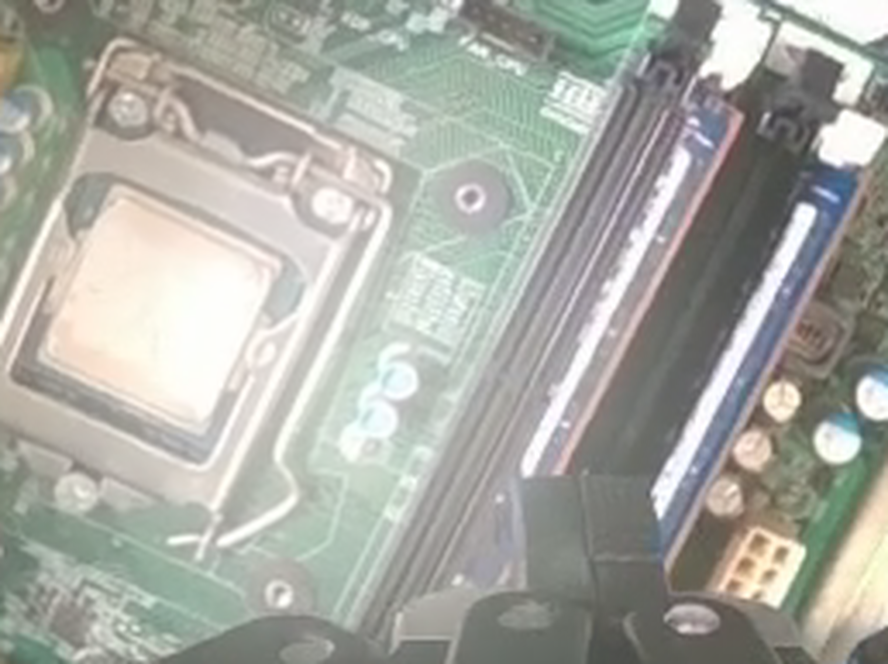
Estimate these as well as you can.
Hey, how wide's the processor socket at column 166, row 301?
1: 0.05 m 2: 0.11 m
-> 1: 0.05 m
